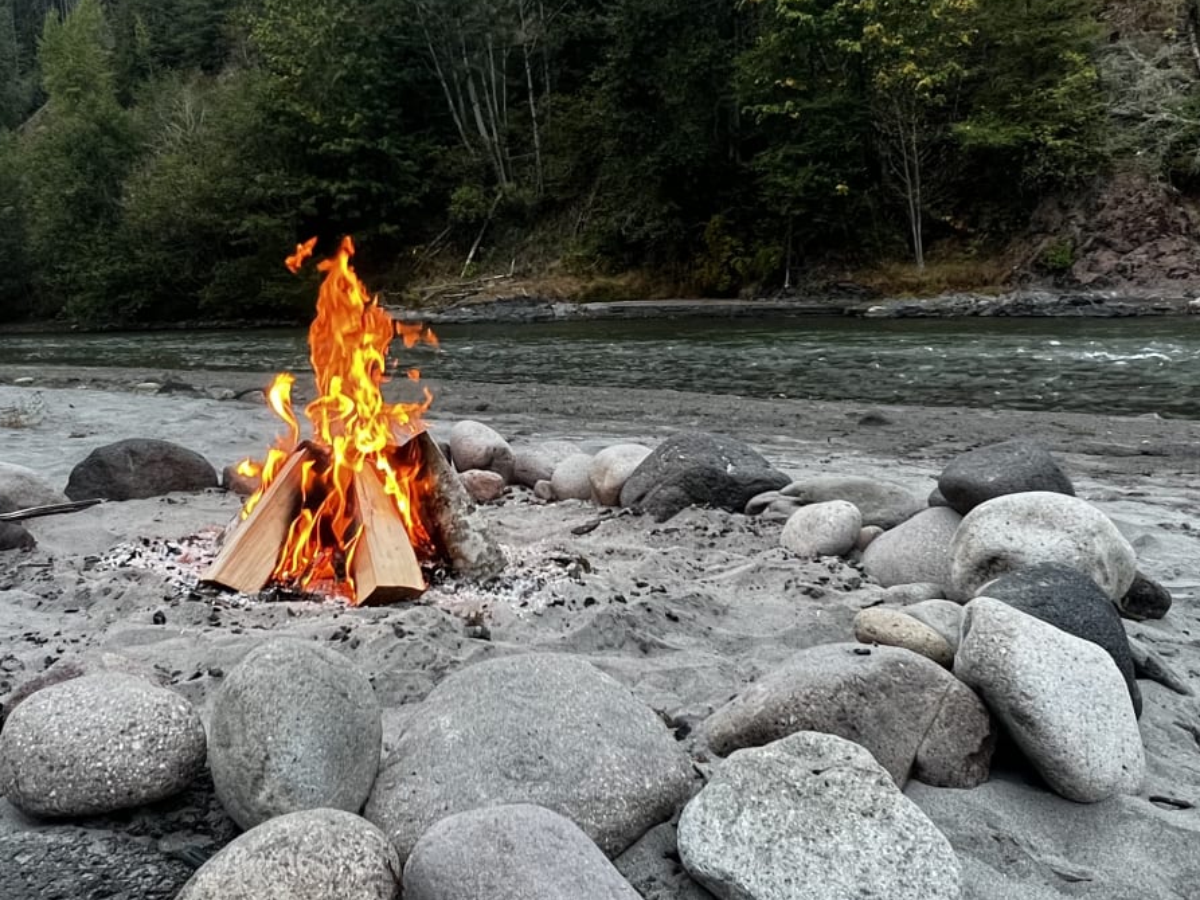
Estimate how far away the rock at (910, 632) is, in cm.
347.3
